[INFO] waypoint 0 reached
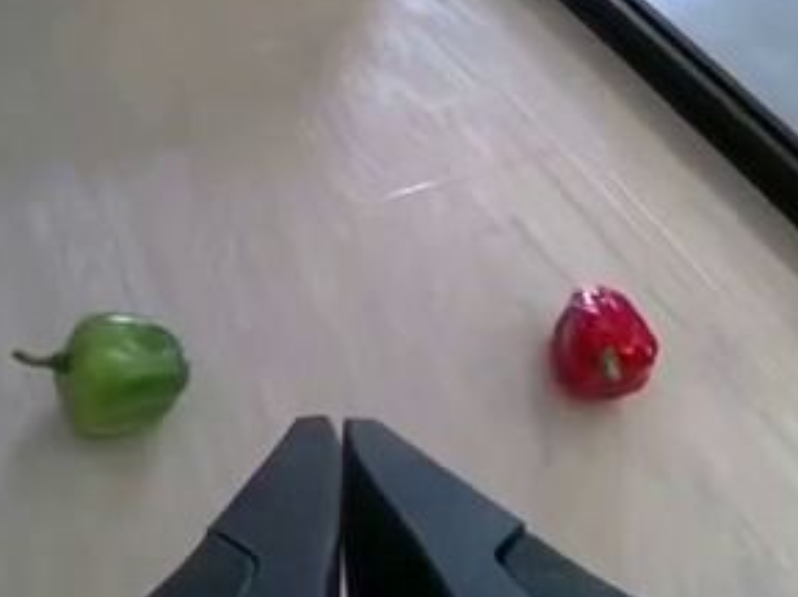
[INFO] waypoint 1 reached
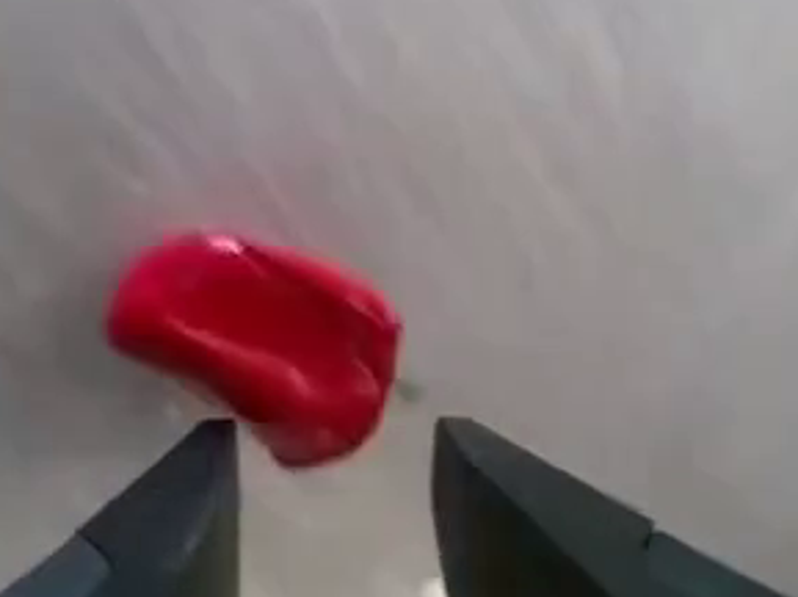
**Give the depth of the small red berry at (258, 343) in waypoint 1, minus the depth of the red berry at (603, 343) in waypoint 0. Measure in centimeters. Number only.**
-15.8

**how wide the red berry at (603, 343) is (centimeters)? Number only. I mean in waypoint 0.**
3.0

